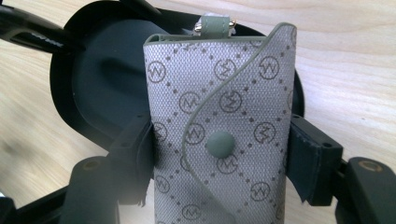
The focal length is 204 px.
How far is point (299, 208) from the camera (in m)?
0.164
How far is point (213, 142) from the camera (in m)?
0.077
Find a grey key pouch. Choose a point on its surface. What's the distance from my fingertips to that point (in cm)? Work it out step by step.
Where the fingertips would meet: at (213, 123), depth ≈ 11.2 cm
Grey key pouch: at (219, 140), depth ≈ 7.6 cm
Ahead = object depth - fingertip depth = 7.6 - 11.2 = -3.6 cm
Right of the fingertips ≈ 0.0 cm
Down from the fingertips ≈ 0.4 cm
Total distance = sqrt(ahead^2 + right^2 + down^2) = sqrt((-3.6)^2 + 0.0^2 + 0.4^2) = 3.6 cm
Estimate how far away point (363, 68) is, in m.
0.152
